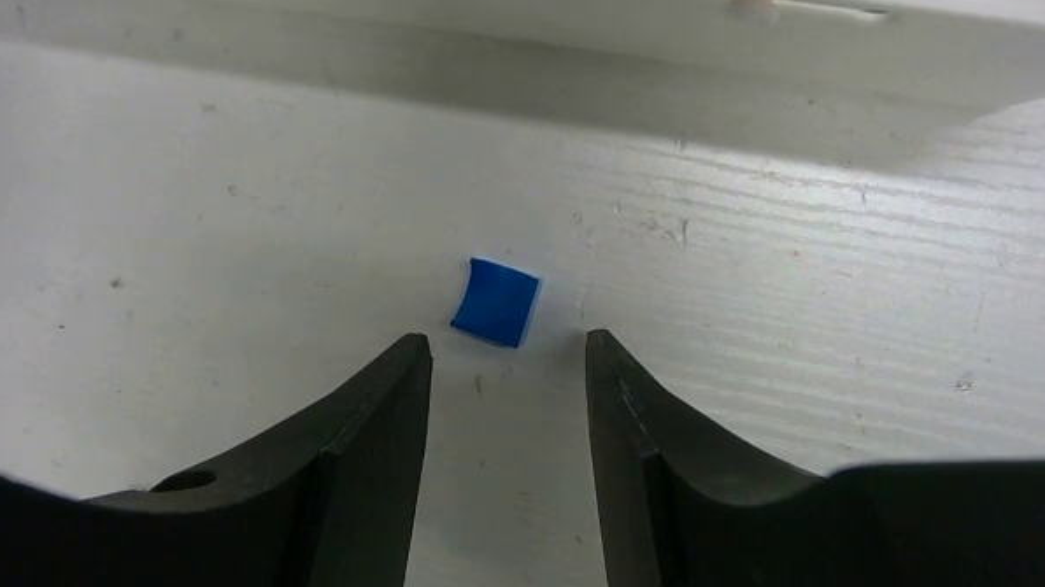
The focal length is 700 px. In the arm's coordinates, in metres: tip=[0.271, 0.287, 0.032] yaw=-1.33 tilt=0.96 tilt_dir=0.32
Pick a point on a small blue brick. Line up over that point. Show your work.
Small blue brick: pixel (495, 312)
Going straight down, the gripper lands at: (508, 346)
Gap right in the image ≈ -0.002 m
Gap up in the image ≈ 0.008 m
Image right, in the arm's axes = (cos(yaw), sin(yaw)) = (cos(-1.33), sin(-1.33)) = (0.238, -0.971)
Image up, in the arm's axes = (-sin(yaw), cos(yaw)) = (0.971, 0.238)
Move = gap right · image right + gap up · image up = -0.002 · (0.238, -0.971) + 0.008 · (0.971, 0.238) = (0.007, 0.004) m
Target = tip + move = (0.271, 0.287) + (0.007, 0.004) = (0.278, 0.291) m
Distance to move = √(0.007² + 0.004²) = 0.008 m
Lined up before moving (within 0.02 m)? 0.008 < 0.02, so yes
